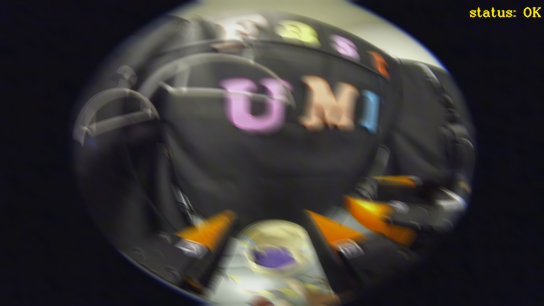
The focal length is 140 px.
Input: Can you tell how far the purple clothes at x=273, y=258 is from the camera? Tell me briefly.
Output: I'd estimate 60.6 centimeters.
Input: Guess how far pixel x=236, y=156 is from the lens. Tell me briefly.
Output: About 65.3 centimeters.
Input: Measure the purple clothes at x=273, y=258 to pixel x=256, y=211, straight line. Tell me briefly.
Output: 38.1 centimeters
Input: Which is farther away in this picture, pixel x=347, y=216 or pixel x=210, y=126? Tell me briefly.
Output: I'd go with pixel x=347, y=216.
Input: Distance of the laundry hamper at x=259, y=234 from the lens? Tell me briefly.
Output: I'd say 64.8 centimeters.
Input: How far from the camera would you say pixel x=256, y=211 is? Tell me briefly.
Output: I'd say 81.3 centimeters.
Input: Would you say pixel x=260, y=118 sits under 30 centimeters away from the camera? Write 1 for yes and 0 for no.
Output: 0
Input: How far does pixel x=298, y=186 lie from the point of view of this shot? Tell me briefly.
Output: I'd say 78.1 centimeters.
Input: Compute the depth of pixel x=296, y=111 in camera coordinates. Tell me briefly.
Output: Looks like 60.1 centimeters.
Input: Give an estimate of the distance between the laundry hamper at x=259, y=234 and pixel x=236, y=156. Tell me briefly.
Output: That's roughly 51.3 centimeters.
